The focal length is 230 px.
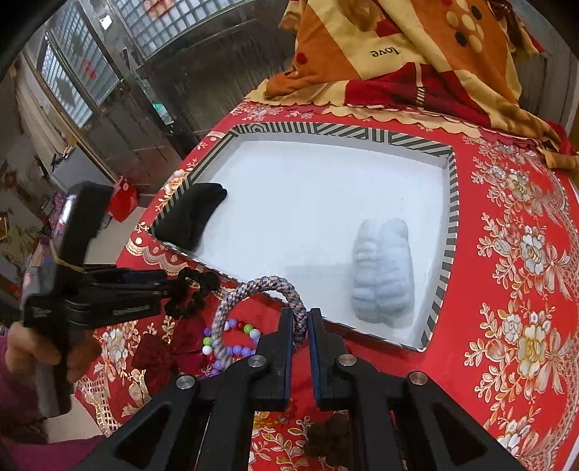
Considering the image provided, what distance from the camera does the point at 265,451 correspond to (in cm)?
12.8

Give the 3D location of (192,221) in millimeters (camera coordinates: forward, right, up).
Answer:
(271, -122, 19)

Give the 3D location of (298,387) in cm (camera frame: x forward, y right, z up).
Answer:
(15.6, 0.7, -12.2)

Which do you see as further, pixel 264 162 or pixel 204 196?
pixel 264 162

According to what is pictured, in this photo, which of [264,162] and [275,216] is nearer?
[275,216]

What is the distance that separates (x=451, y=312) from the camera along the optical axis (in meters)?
0.153

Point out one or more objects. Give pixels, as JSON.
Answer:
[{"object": "orange blanket", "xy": [405, 49]}, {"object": "red floral tablecloth", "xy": [524, 254]}, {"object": "grey-blue braided rope bracelet", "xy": [256, 287]}]

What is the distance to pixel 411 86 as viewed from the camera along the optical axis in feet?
1.047

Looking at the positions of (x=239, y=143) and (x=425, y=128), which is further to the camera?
(x=239, y=143)

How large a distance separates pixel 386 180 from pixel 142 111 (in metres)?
1.203

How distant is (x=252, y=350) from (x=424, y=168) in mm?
276

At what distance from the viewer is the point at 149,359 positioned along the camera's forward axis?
0.604ft

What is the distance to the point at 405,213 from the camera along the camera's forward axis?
214 mm

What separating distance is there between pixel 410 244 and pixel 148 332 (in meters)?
0.309

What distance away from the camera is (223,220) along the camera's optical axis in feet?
0.911

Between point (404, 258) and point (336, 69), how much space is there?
42.8cm

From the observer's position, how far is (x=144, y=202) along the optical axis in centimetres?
197.2

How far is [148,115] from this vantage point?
0.887 metres
